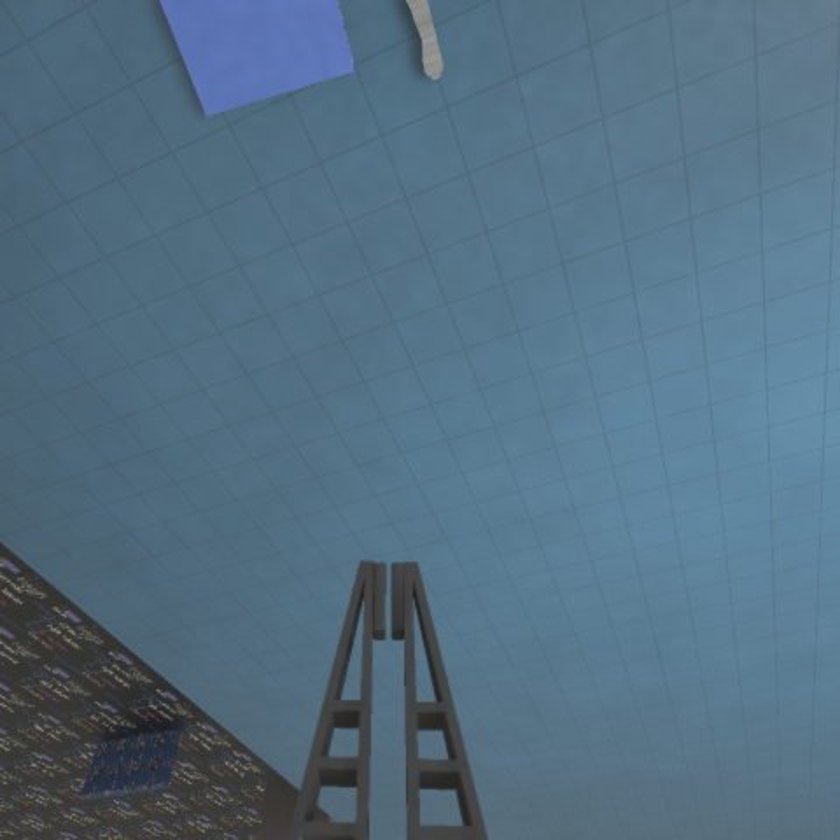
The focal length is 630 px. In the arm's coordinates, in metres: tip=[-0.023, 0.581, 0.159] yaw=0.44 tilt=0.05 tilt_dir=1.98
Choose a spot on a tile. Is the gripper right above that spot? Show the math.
Tile: pixel (258, 46)
Where the gripper would land: (389, 221)
Error right in the picture ≈ -0.046 m
Error up in the picture ≈ 0.064 m
Picture right, in the arm's axes = (cos(yaw), sin(yaw)) = (cos(0.44), sin(0.44)) = (0.905, 0.426)
Picture up, in the arm's axes = (-sin(yaw), cos(yaw)) = (-0.426, 0.905)
Move = error right · picture right + error up · picture up = -0.046 · (0.905, 0.426) + 0.064 · (-0.426, 0.905) = (-0.069, 0.038) m
Goal = tip + move = (-0.023, 0.581) + (-0.069, 0.038) = (-0.092, 0.619) m
Distance to move = √((-0.069)² + 0.038²) = 0.079 m
Lined up (within 0.02 m)? 0.079 ≥ 0.02, so no
